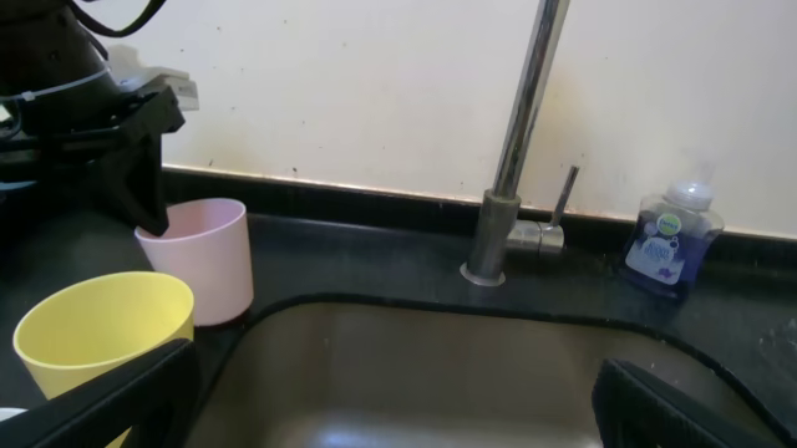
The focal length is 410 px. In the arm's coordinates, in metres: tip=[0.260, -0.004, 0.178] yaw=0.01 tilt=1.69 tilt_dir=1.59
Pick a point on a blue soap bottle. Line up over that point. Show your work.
Blue soap bottle: at (674, 237)
Going straight down, the gripper lands: below the image
Error right in the image: about 0.254 m
Error up in the image: about 0.280 m
Image right, in the arm's axes = (cos(yaw), sin(yaw)) = (cos(0.01), sin(0.01)) = (1.000, 0.010)
Image up, in the arm's axes = (-sin(yaw), cos(yaw)) = (-0.010, 1.000)
Move = error right * image right + error up * image up = 0.254 * (1.000, 0.010) + 0.280 * (-0.010, 1.000) = (0.251, 0.283) m
Target = tip + move = (0.260, -0.004) + (0.251, 0.283) = (0.511, 0.279) m
Distance to move = sqrt(0.251^2 + 0.283^2) = 0.378 m
Lined up before moving (within 0.02 m)? 0.378 >= 0.02, so no
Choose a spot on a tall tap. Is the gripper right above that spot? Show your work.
Tall tap: at (516, 148)
Going straight down, the gripper lands: below the image
Error right in the image: about 0.084 m
Error up in the image: about 0.267 m
Image right, in the arm's axes = (cos(yaw), sin(yaw)) = (cos(0.01), sin(0.01)) = (1.000, 0.010)
Image up, in the arm's axes = (-sin(yaw), cos(yaw)) = (-0.010, 1.000)
Move = error right * image right + error up * image up = 0.084 * (1.000, 0.010) + 0.267 * (-0.010, 1.000) = (0.081, 0.268) m
Target = tip + move = (0.260, -0.004) + (0.081, 0.268) = (0.341, 0.264) m
Distance to move = sqrt(0.081^2 + 0.268^2) = 0.280 m
Lined up (within 0.02 m)? 0.280 >= 0.02, so no
